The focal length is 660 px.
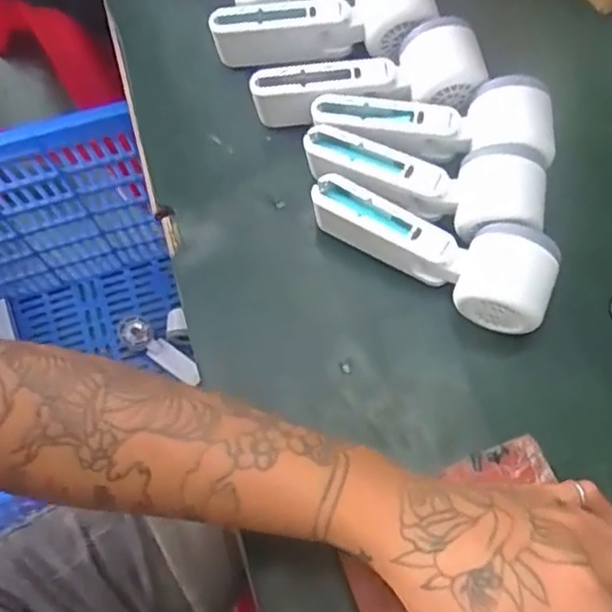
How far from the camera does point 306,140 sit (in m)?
0.456

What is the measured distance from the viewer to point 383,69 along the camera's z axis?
0.466 meters

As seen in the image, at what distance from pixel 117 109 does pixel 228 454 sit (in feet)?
2.341

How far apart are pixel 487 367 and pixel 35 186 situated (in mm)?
806

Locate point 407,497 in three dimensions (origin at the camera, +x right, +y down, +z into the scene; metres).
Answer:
(0.048, 0.090, 0.303)

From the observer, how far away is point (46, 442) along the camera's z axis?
0.322 m

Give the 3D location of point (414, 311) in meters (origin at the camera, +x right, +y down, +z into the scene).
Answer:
(0.077, 0.004, 0.462)

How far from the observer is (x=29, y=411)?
32.2 cm

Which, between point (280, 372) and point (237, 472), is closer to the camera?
point (237, 472)

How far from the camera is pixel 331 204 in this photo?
43.4 centimetres

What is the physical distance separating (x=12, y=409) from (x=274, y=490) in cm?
12.9

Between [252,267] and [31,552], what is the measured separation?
28.8 cm

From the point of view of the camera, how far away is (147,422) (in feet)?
1.064

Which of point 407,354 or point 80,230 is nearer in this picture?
point 407,354

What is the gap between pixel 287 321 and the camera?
1.606 feet

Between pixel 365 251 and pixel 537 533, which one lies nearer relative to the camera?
pixel 537 533

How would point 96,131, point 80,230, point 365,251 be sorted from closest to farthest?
point 365,251 < point 96,131 < point 80,230

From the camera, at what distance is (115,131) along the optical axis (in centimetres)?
95.6

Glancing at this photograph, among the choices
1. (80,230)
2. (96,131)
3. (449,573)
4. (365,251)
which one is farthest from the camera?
(80,230)

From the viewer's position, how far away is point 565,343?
0.433 m

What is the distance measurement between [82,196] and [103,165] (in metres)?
0.083

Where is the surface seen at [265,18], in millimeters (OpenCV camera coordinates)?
(-29, -210, 493)

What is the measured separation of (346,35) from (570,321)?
0.877ft
